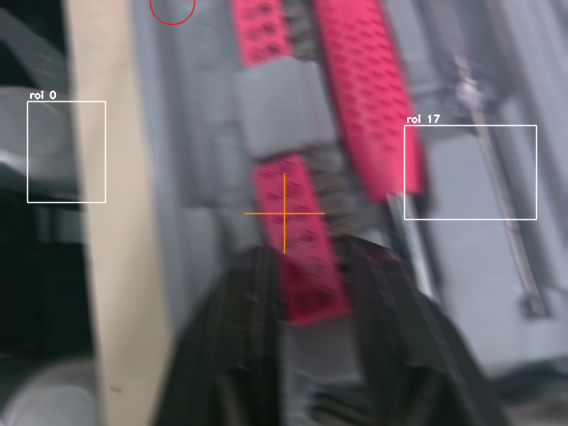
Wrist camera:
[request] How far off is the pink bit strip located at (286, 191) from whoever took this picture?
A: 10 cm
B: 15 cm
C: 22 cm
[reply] A
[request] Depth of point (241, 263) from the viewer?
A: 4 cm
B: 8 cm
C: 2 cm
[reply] B
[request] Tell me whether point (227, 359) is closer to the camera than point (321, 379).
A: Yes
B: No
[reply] A
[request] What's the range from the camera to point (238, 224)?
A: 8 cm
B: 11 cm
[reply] B
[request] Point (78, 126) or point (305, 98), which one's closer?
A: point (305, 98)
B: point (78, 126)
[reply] A
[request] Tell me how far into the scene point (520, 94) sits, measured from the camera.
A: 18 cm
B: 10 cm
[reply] B
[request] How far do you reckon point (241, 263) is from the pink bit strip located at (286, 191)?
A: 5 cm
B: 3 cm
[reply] B
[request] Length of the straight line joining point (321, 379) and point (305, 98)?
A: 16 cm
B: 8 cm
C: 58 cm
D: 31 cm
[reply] B
